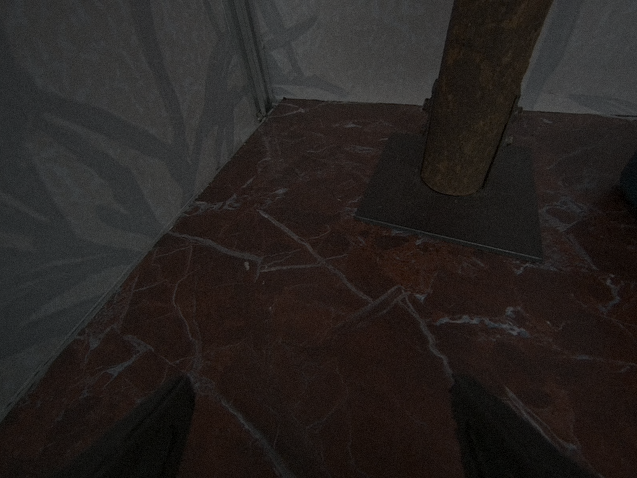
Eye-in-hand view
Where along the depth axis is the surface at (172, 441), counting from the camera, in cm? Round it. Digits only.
9
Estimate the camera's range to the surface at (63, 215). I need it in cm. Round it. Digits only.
24
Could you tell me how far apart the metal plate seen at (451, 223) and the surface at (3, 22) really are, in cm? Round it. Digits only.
36
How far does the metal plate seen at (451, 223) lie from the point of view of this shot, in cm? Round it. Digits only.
22
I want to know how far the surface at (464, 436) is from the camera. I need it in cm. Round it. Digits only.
9
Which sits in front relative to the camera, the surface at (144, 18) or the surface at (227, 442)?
surface at (227, 442)
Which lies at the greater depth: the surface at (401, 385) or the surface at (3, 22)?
surface at (3, 22)
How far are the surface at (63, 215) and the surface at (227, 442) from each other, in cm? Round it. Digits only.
23
